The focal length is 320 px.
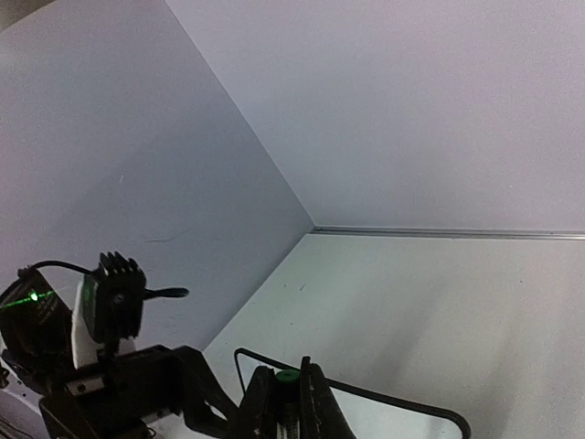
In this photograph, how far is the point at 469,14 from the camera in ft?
1.059

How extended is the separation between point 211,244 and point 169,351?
23.54 inches

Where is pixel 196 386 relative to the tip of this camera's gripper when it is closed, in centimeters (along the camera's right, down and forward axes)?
(-6.4, 6.4, 9.8)

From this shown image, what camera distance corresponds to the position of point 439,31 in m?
0.373

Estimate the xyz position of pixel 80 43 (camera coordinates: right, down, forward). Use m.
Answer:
(-0.500, -0.431, 0.574)

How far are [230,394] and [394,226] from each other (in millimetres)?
542

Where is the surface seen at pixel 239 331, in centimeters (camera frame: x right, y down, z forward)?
(-11.2, 27.4, 73.8)

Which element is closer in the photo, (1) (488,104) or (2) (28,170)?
(1) (488,104)

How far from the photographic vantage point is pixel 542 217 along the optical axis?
44.1 cm

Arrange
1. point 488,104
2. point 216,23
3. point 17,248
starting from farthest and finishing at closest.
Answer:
point 216,23
point 17,248
point 488,104

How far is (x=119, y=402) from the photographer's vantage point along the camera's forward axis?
0.544 feet

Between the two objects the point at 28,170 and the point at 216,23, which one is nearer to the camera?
the point at 28,170

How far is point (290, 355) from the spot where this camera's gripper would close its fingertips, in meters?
0.538

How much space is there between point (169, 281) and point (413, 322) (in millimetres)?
559

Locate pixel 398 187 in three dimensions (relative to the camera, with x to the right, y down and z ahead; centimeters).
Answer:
(24.8, -7.0, 65.8)

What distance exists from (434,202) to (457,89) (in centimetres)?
26.1

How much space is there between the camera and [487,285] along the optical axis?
1.468ft

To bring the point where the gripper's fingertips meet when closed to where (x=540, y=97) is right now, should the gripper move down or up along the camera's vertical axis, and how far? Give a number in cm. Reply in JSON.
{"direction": "up", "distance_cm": 22.8}

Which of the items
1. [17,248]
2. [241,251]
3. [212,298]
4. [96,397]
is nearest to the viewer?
[96,397]

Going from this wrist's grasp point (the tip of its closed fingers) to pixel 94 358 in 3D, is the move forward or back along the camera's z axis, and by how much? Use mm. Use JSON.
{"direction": "forward", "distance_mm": 79}

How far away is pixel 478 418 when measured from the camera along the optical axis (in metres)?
0.292

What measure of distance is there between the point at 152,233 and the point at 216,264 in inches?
7.46

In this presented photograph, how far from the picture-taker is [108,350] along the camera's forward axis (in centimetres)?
17.9

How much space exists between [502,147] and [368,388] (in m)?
0.444

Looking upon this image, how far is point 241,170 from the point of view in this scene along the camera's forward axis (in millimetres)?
852

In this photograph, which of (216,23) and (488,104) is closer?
(488,104)

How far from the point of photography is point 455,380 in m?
0.357
